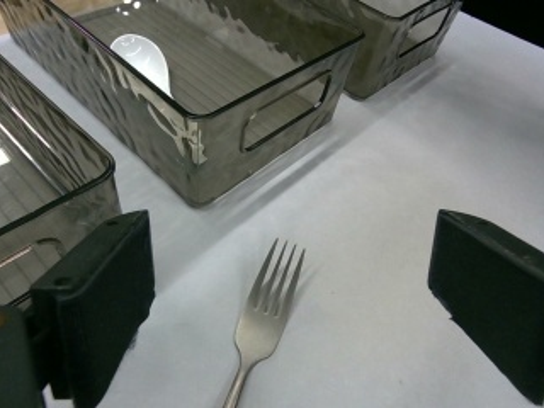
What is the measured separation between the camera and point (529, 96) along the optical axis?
387mm

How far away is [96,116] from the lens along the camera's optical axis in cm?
27.1

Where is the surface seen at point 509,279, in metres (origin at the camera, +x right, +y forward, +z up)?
(0.047, 0.074, -0.015)

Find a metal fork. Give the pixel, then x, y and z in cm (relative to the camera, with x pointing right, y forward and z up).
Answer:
(269,298), at (-0.1, 20.7, -5.3)

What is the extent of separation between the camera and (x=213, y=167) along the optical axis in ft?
0.696

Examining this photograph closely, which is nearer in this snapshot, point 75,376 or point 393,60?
point 75,376

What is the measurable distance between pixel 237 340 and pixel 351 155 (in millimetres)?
167

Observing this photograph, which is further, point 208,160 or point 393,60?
point 393,60

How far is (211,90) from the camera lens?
30.7 centimetres

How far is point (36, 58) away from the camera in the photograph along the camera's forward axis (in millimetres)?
294

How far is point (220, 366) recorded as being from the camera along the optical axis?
18.1 cm

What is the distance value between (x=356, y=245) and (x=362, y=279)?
24 millimetres

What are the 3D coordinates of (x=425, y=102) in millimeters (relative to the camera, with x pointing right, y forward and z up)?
(144, 348, 95)

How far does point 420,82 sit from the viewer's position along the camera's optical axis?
36.9 cm

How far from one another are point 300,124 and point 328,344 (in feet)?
0.485

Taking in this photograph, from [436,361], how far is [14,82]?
267mm

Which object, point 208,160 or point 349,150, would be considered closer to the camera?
point 208,160

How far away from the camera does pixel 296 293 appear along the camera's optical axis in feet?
0.693
